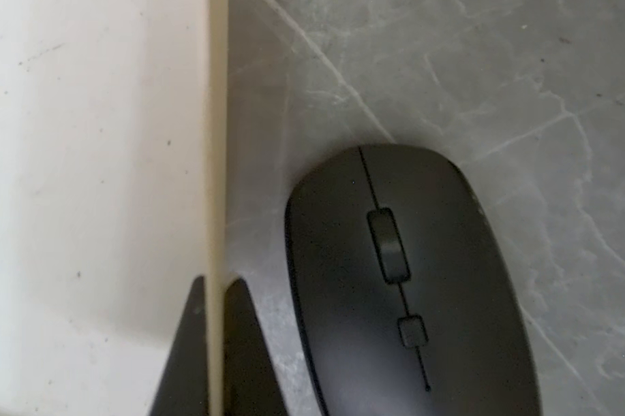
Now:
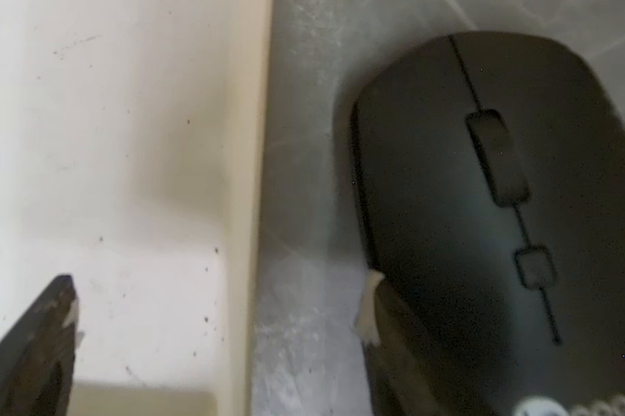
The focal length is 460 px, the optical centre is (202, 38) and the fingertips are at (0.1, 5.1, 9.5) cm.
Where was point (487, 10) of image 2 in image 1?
[397, 120]
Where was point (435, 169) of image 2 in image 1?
[343, 253]
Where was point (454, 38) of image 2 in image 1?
[362, 150]
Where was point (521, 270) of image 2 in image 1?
[401, 333]
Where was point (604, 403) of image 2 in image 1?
out of view
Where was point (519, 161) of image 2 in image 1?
[404, 249]
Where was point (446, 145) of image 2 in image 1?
[352, 234]
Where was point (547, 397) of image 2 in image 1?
out of view
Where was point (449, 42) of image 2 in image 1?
[359, 154]
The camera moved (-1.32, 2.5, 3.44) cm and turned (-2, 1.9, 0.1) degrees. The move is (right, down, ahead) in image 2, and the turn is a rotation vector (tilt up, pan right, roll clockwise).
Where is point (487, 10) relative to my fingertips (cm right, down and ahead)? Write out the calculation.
Match in image 1: (397, 120)
Lens distortion: small
With the camera's turn undone = (397, 120) rotated by (2, -1.9, -0.1) degrees = (378, 102)
Shift in x = 378 - 487 = -109 px
Pixels from centre = 378 - 202 = 176 px
Depth = (focal length * move right - pixels from centre * move ahead) / shift = (460 * (-1.32) - 176 * 3.44) / (-109) = (-607.2 - 605.44) / (-109) = -1212.64 / (-109) = 11.1 cm
Right of the camera = (x - centre x) * depth / focal length = (487 - 202) * 11.1 / 460 = 6.9 cm
Down from the camera = (y - centre y) * depth / focal length = (10 - 38) * 11.1 / 460 = -0.7 cm
Offset = (right, down, depth) - fingertips = (6.9, -0.7, 11.1) - (0.1, 5.1, 9.5) = (6.8, -5.8, 1.6) cm
Would closing now pinch that exact spot? no
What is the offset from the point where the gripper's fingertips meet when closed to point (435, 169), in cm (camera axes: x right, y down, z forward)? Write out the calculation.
Match in image 1: (343, 253)
Lens distortion: small
With the camera's turn undone = (343, 253) rotated by (2, -1.9, -0.1) degrees = (325, 232)
Shift in x = 325 - 435 = -110 px
Pixels from centre = 325 - 202 = 123 px
Depth = (focal length * move right - pixels from centre * move ahead) / shift = (460 * (-1.32) - 123 * 3.44) / (-110) = (-607.2 - 423.12) / (-110) = -1030.32 / (-110) = 9.4 cm
Right of the camera ~ 4.7 cm
Down from the camera ~ 2.5 cm
Offset = (right, down, depth) - fingertips = (4.7, 2.5, 9.4) - (0.1, 5.1, 9.5) = (4.6, -2.6, -0.1) cm
Would closing now pinch that exact spot? no
